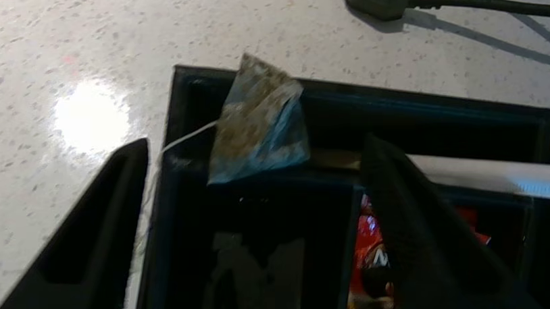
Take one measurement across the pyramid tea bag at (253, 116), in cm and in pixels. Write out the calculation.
True size ~ 3.3 cm
Edge pixels: (217, 120), (303, 111)
Apparent size = sqrt((303 - 217)**2 + (120 - 111)**2) = 86 px
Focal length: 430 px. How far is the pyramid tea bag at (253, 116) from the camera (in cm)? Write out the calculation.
Depth = focal length * true size / apparent size = 430 * 3.3 / 86 = 16.5 cm
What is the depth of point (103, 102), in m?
0.262
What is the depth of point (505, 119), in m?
0.181
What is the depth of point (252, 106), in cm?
16.2
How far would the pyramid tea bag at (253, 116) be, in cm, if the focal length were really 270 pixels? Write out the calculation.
Depth = focal length * true size / apparent size = 270 * 3.3 / 86 = 10.4 cm
